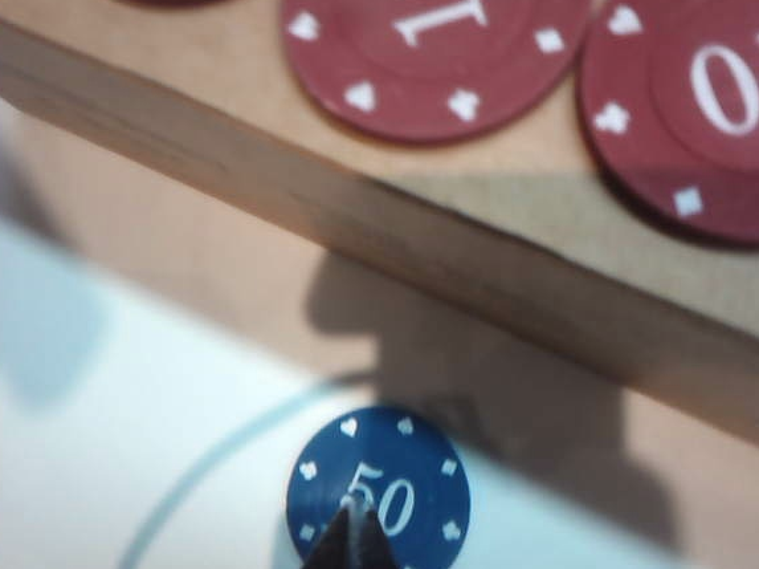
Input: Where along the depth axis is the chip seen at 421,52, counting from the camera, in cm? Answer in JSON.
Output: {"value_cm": 7.4}
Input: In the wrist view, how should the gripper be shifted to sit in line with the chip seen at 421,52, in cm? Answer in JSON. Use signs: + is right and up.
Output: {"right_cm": 1.0, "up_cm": 6.7}
